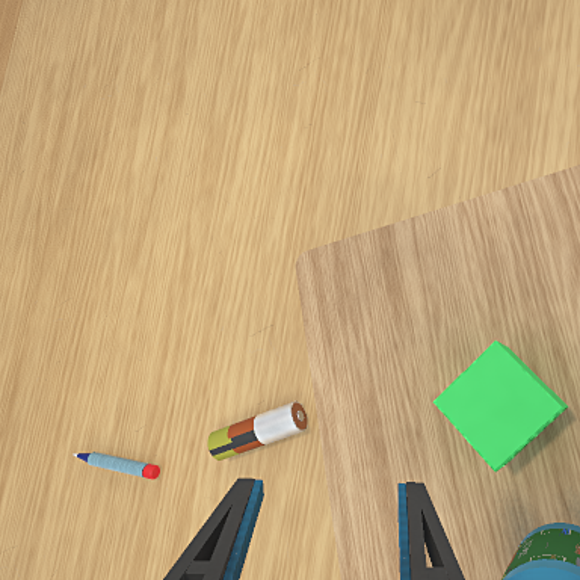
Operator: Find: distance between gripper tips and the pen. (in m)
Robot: 0.372m
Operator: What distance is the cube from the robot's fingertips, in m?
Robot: 0.192m
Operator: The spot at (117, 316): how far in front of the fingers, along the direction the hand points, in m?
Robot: 0.331m
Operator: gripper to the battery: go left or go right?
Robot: left
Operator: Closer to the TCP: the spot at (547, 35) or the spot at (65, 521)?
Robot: the spot at (547, 35)
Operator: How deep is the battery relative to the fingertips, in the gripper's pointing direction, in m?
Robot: 0.222m
